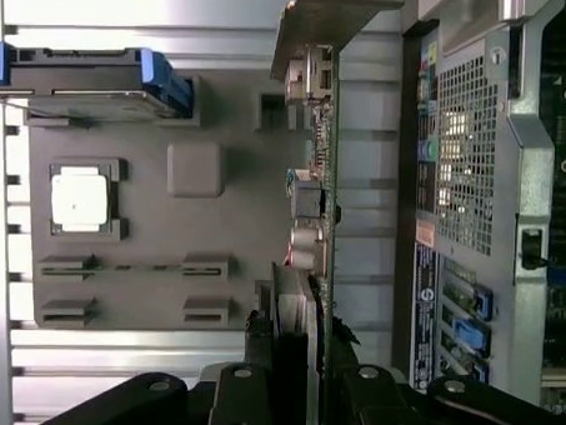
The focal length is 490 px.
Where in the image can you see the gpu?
(321, 244)

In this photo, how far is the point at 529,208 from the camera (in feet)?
0.784

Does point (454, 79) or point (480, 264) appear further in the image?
point (454, 79)

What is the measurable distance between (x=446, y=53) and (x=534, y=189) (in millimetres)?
134

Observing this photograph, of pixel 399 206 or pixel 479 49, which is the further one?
pixel 399 206

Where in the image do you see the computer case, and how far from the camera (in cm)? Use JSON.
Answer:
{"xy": [462, 155], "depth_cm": 30.3}

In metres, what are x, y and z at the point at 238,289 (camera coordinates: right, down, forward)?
(-0.037, 0.063, 0.406)

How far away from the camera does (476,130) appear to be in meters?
0.285

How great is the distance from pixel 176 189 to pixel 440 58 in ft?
0.686

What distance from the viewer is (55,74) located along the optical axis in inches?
9.29

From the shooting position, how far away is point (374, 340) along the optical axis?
41.9 centimetres

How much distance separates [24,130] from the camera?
394 mm

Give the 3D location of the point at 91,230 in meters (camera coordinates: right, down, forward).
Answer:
(-0.149, 0.014, 0.382)

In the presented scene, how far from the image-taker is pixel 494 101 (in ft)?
0.864

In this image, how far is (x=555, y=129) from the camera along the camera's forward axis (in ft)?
1.268

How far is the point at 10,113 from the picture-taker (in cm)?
38.7

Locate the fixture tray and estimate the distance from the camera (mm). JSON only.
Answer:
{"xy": [211, 254], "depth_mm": 402}

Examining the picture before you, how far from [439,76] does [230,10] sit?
171 millimetres

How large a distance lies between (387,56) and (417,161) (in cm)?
8.9

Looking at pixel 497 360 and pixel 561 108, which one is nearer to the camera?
pixel 497 360
